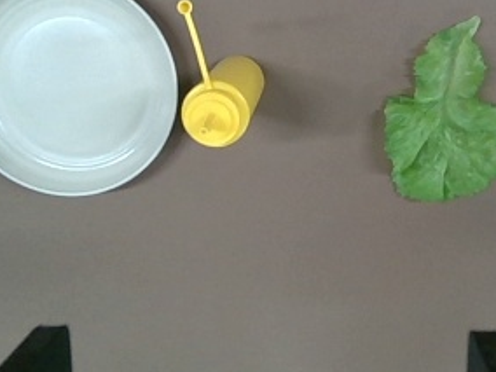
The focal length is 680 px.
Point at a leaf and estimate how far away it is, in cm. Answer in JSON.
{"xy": [446, 137], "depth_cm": 60.6}
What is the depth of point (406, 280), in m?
0.651
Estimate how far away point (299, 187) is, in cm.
63.1
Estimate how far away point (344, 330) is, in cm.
66.1
